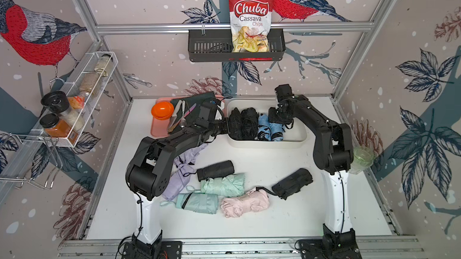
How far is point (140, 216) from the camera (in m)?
0.583
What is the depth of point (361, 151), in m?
0.900
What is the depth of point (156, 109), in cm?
111.6
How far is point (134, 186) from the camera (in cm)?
54.7
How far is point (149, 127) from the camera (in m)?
1.094
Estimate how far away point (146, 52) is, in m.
1.070
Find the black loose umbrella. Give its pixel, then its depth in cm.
(251, 123), 100.1 cm
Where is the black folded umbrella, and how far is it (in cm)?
(235, 122), 87.5 cm
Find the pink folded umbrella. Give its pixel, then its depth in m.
(256, 199), 0.812 m
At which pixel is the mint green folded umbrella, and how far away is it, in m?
(233, 184), 0.852 m
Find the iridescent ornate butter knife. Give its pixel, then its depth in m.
(188, 112), 1.151 m
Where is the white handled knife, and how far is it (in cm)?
(175, 114), 114.0 cm
